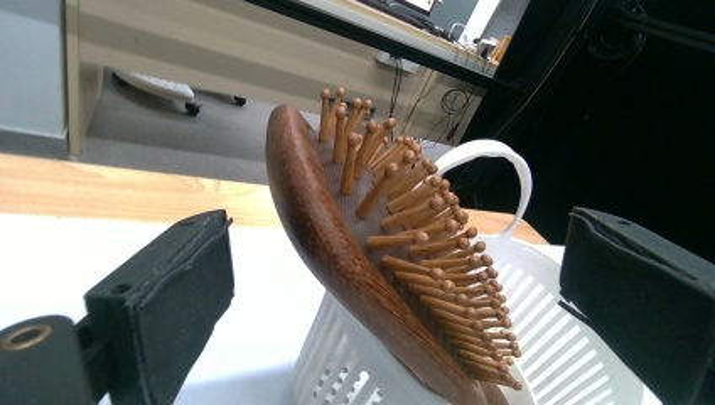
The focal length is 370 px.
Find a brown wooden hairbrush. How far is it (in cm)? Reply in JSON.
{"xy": [373, 218], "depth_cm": 8.0}
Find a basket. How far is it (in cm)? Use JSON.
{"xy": [348, 372], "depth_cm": 14.6}
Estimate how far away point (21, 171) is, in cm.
28.2
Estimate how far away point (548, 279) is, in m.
0.233
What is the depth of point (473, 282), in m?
0.096
